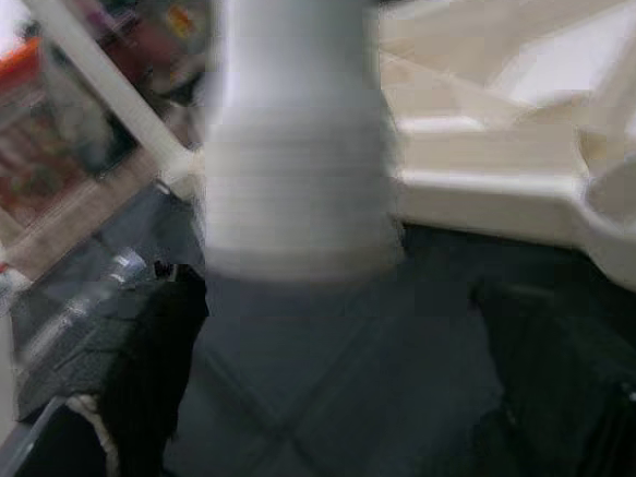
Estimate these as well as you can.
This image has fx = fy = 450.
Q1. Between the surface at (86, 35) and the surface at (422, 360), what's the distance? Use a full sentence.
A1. The distance from the surface at (86, 35) to the surface at (422, 360) is 0.508m.

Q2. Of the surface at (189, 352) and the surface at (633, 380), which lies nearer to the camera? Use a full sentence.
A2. Weighing the surface at (189, 352) against the surface at (633, 380) for camera distance, the nearer is the surface at (633, 380).

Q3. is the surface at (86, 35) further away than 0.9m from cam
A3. no

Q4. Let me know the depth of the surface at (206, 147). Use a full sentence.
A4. Relative to the camera, the surface at (206, 147) sits at a depth of 0.106m.

